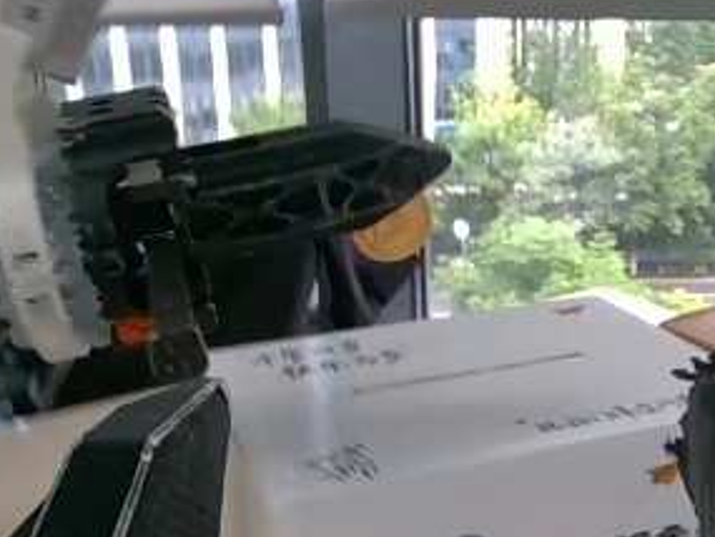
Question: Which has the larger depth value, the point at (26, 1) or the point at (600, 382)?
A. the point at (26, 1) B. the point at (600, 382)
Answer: B

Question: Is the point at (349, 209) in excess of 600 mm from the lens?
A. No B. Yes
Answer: A

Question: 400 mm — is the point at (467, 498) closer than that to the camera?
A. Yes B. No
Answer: A

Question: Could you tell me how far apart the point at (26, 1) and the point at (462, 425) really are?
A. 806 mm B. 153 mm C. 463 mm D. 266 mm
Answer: B

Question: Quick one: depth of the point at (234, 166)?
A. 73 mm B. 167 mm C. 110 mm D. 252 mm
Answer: D

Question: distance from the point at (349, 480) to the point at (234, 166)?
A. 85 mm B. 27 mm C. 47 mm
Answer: A

